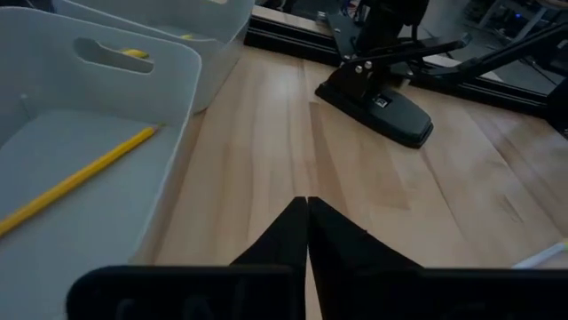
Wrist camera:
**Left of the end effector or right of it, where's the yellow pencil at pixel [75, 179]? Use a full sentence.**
To reach the yellow pencil at pixel [75, 179], the hand has to go left.

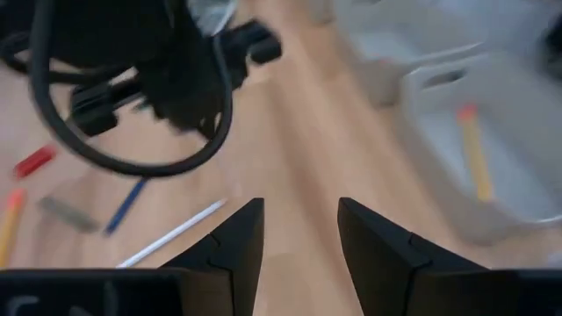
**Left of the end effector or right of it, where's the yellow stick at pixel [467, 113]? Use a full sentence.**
To reach the yellow stick at pixel [467, 113], the hand has to go right.

